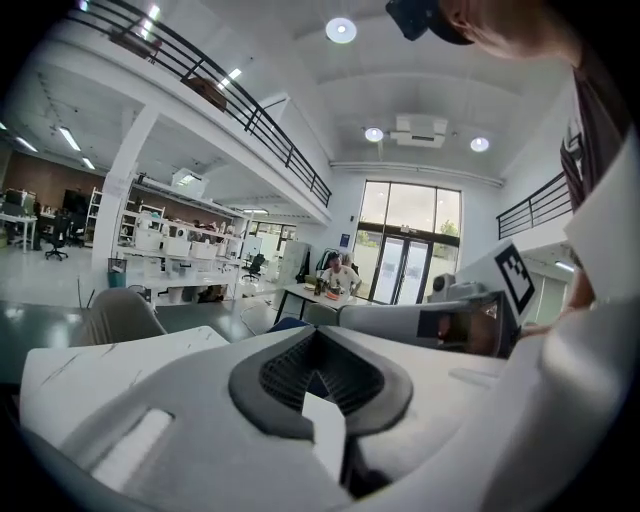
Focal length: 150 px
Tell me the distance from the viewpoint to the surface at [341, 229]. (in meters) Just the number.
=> 5.37
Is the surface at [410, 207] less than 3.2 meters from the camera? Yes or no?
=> no
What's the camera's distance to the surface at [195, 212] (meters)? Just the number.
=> 4.97
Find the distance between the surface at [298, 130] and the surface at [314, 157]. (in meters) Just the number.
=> 1.05
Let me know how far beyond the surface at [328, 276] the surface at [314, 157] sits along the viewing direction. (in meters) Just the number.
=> 2.02
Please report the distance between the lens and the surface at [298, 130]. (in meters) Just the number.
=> 3.43
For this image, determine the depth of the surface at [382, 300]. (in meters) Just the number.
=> 4.74
